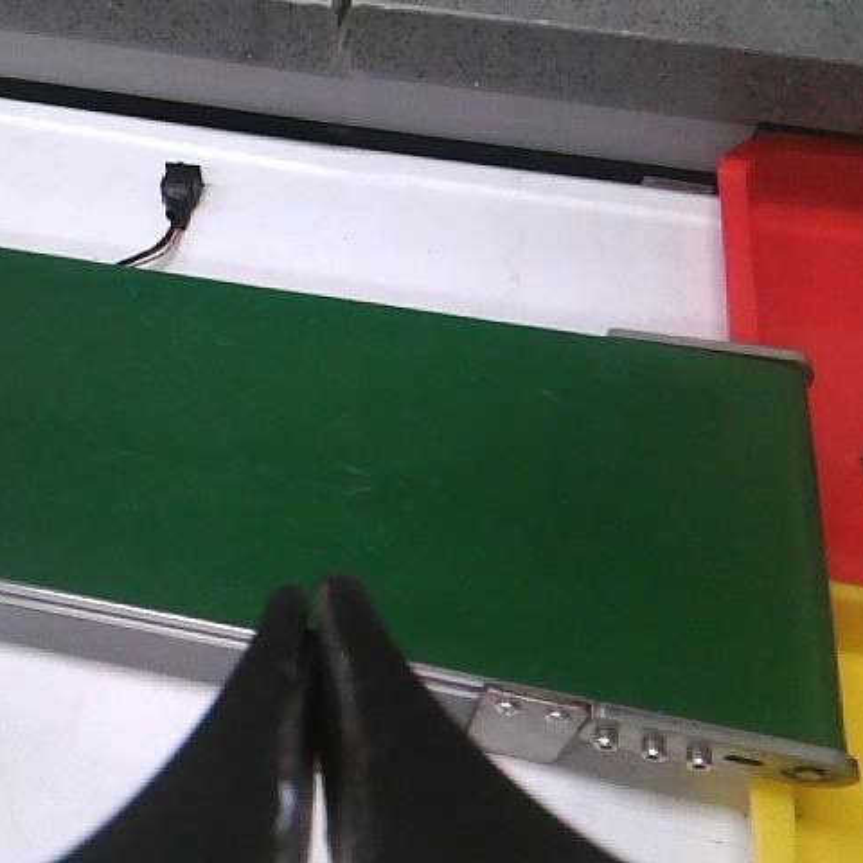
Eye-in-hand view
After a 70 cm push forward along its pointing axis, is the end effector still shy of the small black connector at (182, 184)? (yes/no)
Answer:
no
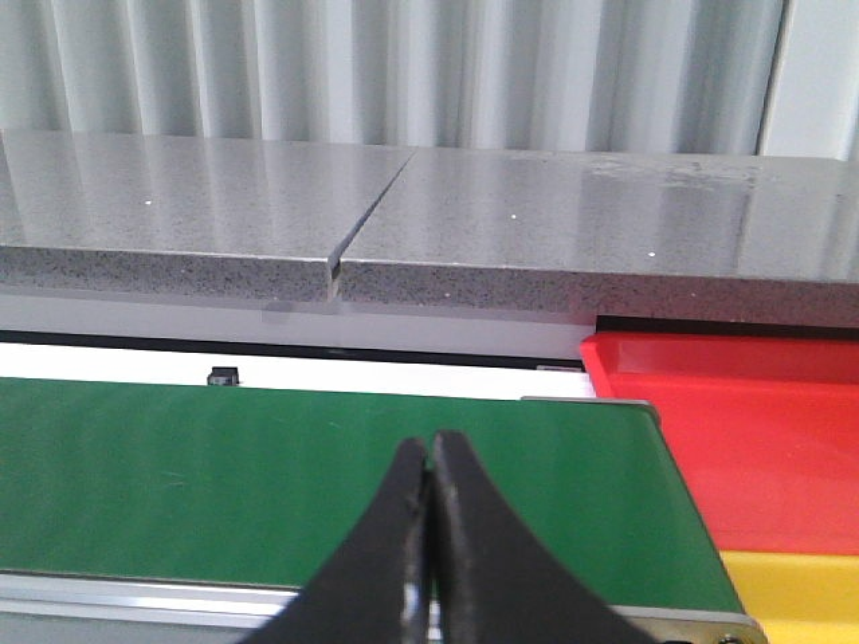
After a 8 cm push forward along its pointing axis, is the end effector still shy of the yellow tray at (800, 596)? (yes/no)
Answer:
yes
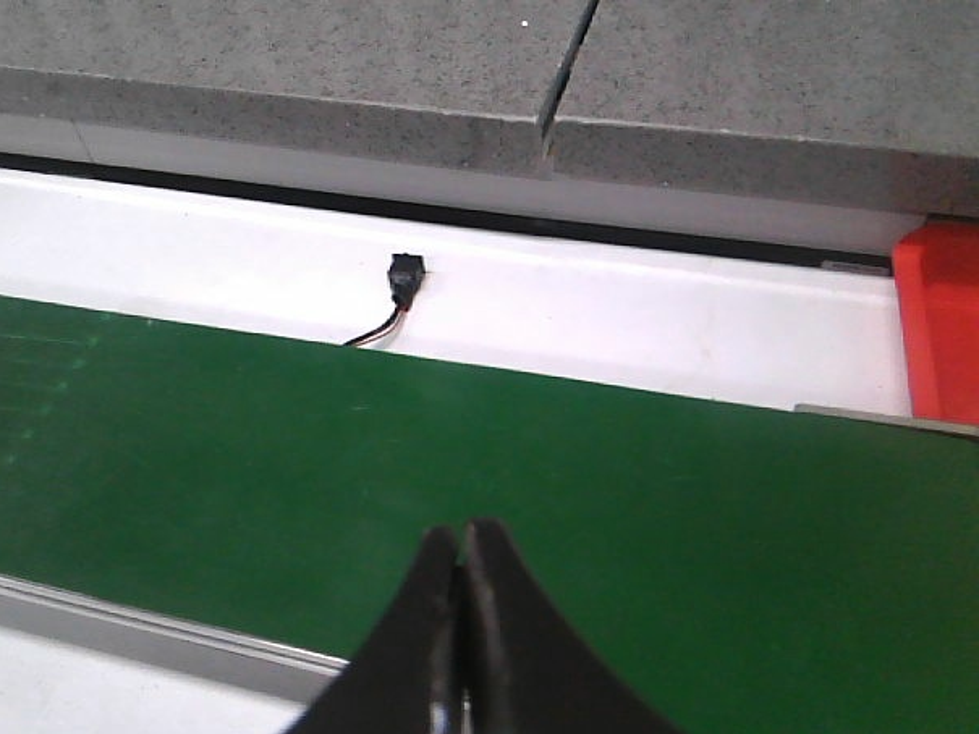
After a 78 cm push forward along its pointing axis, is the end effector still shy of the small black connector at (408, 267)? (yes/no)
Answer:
no
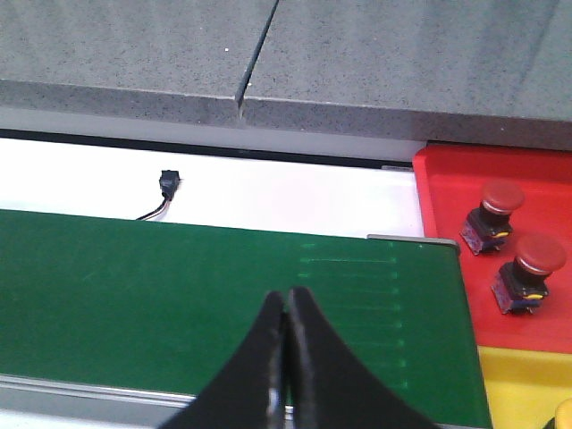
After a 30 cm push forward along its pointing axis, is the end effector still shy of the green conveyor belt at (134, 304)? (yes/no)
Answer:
no
